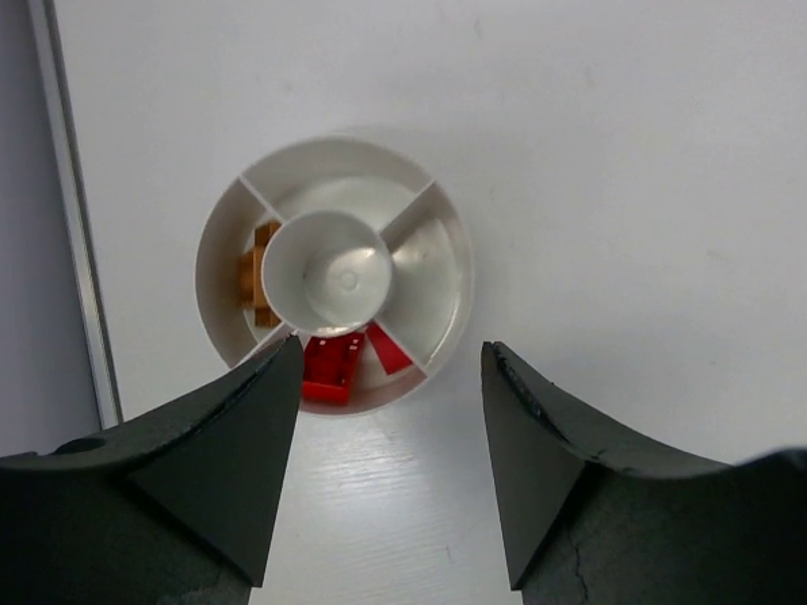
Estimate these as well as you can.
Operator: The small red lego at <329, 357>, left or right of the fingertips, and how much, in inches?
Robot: left by 1.7 inches
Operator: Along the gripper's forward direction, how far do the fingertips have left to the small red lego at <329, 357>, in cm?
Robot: 8.3 centimetres
